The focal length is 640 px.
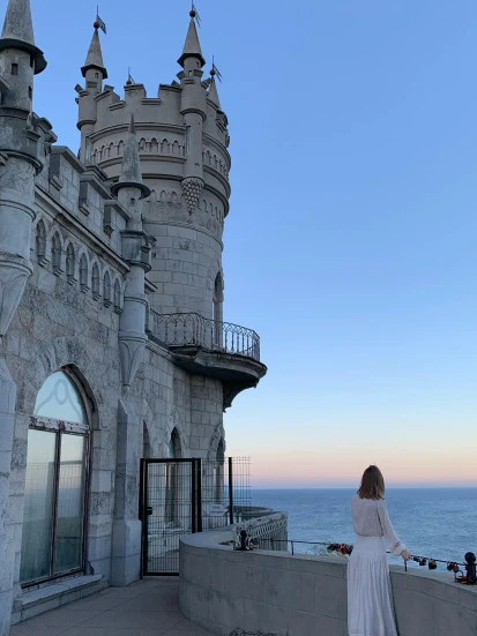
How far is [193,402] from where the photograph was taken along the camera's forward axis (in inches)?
732

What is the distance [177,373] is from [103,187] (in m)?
6.77

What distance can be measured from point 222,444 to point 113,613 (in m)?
11.1

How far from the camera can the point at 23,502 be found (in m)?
8.67

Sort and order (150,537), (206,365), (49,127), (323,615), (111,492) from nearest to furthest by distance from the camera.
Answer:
(323,615)
(49,127)
(111,492)
(150,537)
(206,365)

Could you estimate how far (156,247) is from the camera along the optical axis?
61.3 feet

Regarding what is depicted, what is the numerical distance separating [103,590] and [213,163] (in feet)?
44.1

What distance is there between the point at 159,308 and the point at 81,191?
766 centimetres

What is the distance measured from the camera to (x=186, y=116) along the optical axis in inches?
779

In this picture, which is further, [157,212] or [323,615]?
[157,212]

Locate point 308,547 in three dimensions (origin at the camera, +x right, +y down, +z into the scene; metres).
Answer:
(5.49, 17.95, 49.69)

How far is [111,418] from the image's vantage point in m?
11.9

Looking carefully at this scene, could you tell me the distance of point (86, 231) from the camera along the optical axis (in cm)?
1073

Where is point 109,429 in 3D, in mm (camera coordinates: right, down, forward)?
(-2388, 2067, 11727)

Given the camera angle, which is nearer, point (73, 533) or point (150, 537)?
point (73, 533)

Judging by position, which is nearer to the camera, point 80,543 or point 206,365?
point 80,543

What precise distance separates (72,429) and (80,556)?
2225 millimetres

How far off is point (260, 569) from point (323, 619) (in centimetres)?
109

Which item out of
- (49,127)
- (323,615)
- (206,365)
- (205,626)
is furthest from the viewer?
(206,365)

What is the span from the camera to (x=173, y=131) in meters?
19.6

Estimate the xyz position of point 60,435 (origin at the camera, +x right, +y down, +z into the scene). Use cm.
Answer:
(-288, 190, 1026)

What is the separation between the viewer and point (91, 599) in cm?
1018

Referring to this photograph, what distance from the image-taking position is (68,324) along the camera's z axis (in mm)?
10274
